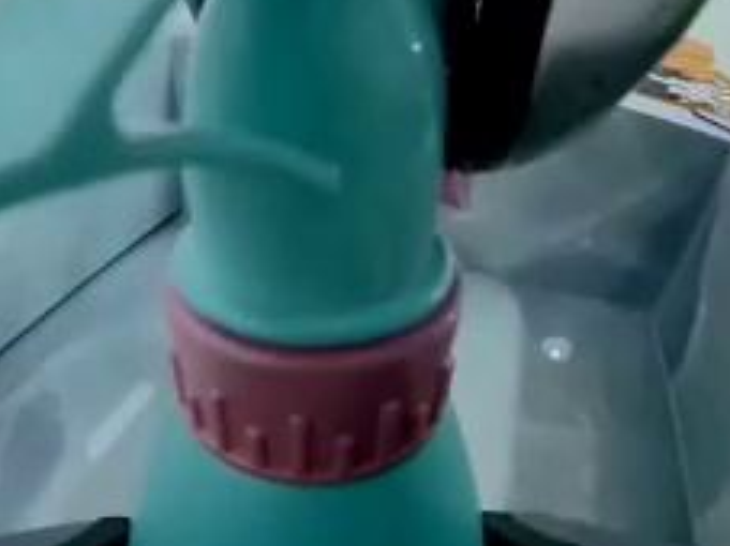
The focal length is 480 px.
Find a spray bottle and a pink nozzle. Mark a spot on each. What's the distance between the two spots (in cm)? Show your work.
Spray bottle: pixel (307, 528), depth: about 5.6 cm
Pink nozzle: pixel (284, 415), depth: about 5.3 cm
Gap in the image plane: about 1.6 cm
Depth gap = 5.6 - 5.3 = 0.3 cm
Distance = sqrt(gap in the image plane^2 + depth gap^2) = sqrt(1.6^2 + 0.3^2) = 1.6 cm
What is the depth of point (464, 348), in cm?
26.4
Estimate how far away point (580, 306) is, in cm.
29.4
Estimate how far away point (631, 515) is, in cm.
17.8
